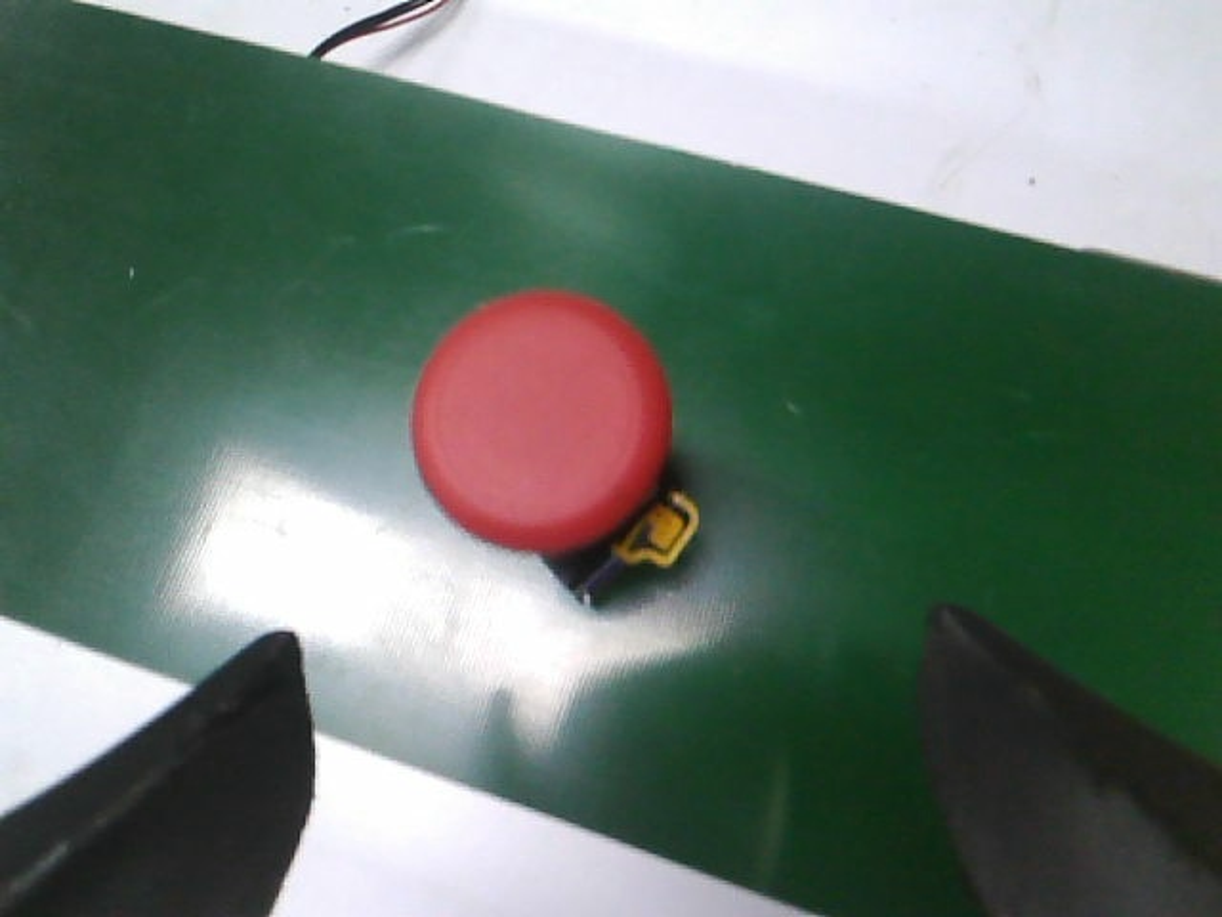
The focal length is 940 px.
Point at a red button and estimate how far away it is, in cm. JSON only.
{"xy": [541, 411], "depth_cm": 13.4}
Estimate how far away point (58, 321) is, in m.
0.23
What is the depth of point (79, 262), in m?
0.23
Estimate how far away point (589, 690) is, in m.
0.20
